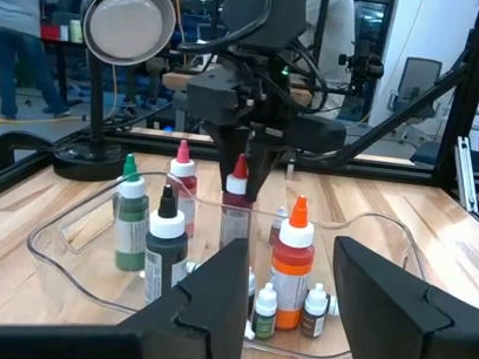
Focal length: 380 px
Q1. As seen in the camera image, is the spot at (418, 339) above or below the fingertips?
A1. below

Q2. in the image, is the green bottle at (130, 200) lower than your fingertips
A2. no

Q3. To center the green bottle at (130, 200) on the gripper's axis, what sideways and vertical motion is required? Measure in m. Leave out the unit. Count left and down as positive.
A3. [0.136, 0.078]

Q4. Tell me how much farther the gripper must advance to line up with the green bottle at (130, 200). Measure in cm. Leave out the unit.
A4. 24.4

